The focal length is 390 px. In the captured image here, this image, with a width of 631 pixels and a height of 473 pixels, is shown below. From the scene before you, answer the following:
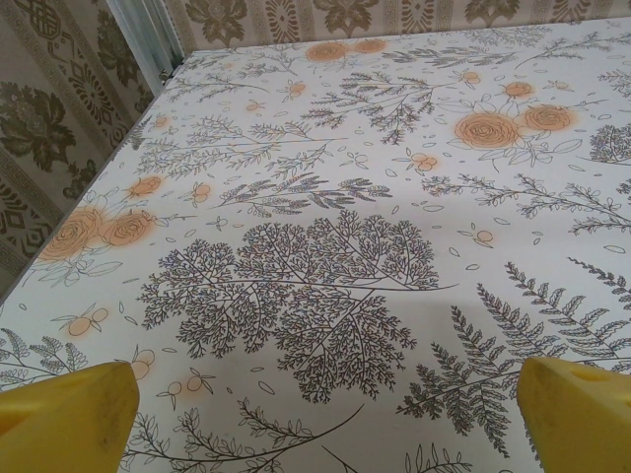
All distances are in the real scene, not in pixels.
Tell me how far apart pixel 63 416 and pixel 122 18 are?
0.44m

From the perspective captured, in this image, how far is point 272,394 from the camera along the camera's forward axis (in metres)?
0.16

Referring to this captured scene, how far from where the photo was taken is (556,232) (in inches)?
7.67

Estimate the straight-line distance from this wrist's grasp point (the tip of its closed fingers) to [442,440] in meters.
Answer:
0.08

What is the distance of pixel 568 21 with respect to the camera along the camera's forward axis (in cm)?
36.7

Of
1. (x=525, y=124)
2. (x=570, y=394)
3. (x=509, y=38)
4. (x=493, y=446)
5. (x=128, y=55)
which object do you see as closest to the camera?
(x=570, y=394)

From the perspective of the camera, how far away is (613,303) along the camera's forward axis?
0.548ft

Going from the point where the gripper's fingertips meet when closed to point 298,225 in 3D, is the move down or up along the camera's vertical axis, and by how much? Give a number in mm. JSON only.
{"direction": "up", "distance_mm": 41}

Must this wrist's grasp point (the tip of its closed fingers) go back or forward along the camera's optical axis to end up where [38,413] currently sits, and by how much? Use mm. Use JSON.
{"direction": "back", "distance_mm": 26}

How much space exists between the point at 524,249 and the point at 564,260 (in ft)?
0.06

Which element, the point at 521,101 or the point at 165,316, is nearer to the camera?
the point at 165,316

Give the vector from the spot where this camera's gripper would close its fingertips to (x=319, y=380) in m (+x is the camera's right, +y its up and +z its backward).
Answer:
(-0.001, -0.027, -0.070)

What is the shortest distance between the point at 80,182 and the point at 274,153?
209mm

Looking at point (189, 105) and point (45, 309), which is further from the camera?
point (189, 105)

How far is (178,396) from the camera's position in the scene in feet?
0.55

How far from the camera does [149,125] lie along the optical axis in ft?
1.05

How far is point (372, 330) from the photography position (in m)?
0.17

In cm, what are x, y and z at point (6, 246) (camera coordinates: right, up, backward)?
(-23.9, -0.7, -29.0)

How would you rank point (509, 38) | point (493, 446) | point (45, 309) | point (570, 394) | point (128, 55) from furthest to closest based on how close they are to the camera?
point (128, 55)
point (509, 38)
point (45, 309)
point (493, 446)
point (570, 394)

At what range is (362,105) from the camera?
294 millimetres

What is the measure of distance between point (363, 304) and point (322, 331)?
0.02 m

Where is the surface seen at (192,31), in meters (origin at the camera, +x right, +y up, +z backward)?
(-0.144, 0.236, -0.436)

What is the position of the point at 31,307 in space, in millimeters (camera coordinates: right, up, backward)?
(-161, -40, -212)

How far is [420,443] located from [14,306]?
8.85 inches

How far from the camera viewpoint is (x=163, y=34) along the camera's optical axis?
1.402 feet

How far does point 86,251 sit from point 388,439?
0.20m
